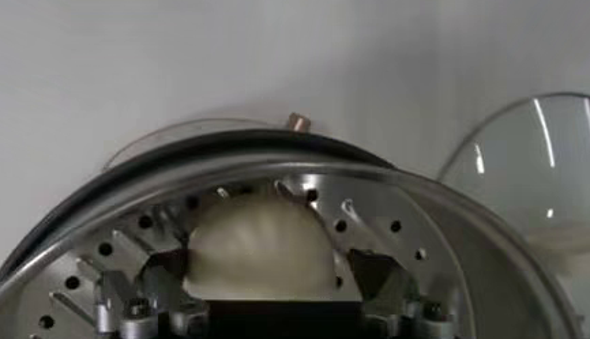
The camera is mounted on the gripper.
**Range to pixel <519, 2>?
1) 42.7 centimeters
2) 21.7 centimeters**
1

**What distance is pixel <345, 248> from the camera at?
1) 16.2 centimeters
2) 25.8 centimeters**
2

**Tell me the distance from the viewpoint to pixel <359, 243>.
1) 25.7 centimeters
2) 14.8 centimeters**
1

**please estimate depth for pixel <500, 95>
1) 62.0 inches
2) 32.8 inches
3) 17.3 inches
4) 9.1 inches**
3

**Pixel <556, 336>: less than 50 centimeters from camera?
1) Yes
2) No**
1

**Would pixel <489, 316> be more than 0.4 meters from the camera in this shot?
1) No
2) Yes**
1

